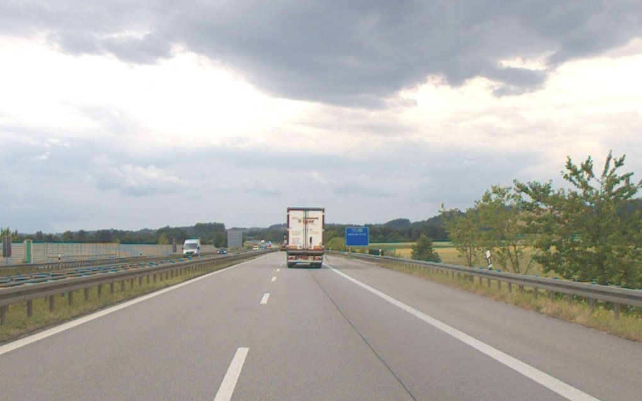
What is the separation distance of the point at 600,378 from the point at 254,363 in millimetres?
4306

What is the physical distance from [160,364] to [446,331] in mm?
6799

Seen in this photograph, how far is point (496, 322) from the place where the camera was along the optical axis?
2104 centimetres

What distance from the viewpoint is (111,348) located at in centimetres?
1495

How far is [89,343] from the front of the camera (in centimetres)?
1568

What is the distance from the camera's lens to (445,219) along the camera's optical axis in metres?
74.3

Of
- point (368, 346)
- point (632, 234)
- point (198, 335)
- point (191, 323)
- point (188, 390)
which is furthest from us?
point (632, 234)

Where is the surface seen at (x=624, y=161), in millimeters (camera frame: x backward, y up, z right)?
(-37394, 1344, 10977)

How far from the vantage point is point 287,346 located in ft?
50.4

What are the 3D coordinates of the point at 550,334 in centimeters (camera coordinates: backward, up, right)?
(-1821, -227, 408)

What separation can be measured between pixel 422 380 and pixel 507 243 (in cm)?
4401

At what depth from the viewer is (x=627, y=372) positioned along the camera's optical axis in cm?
1273

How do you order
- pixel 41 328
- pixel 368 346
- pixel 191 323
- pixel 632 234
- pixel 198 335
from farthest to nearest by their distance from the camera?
pixel 632 234, pixel 191 323, pixel 41 328, pixel 198 335, pixel 368 346

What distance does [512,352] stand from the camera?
589 inches

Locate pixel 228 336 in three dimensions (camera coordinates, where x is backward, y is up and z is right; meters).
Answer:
(-17.12, -2.18, -1.56)

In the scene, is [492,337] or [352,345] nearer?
[352,345]

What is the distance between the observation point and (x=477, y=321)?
833 inches

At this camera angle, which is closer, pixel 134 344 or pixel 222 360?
pixel 222 360

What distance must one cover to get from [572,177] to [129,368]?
3033 centimetres

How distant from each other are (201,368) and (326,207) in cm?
5742

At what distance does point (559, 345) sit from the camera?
1614 cm

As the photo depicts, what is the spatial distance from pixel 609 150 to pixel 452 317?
17985 mm
